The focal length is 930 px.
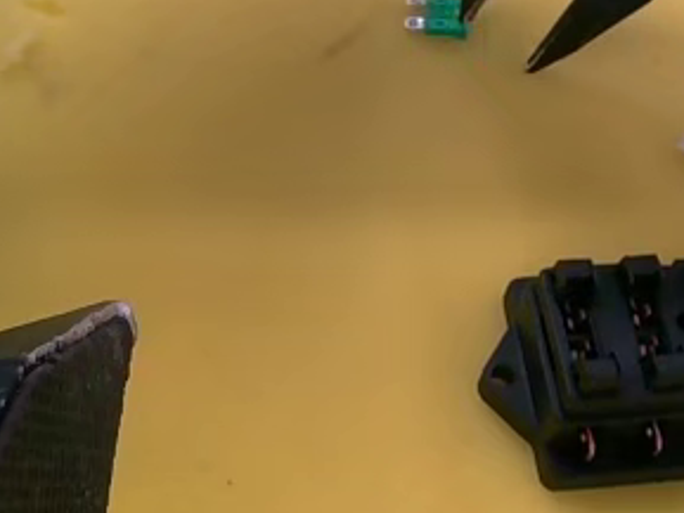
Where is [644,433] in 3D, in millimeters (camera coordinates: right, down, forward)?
(67, 39, 204)

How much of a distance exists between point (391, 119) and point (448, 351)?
0.245ft

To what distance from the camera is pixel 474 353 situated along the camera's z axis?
8.89 inches

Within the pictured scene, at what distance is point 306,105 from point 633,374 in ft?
0.405

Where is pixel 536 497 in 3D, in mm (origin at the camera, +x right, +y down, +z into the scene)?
(44, 54, 208)

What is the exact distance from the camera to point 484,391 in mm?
217

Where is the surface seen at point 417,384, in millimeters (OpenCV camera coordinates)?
(18, 30, 221)

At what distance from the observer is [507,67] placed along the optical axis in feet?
0.913

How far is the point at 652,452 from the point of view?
0.660 ft

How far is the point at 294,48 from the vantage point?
0.280 m

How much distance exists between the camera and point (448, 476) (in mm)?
209

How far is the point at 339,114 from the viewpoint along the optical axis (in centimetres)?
26.6

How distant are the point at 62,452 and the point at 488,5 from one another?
0.801 ft

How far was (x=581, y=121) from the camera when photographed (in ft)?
0.879

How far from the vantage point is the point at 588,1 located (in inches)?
10.01
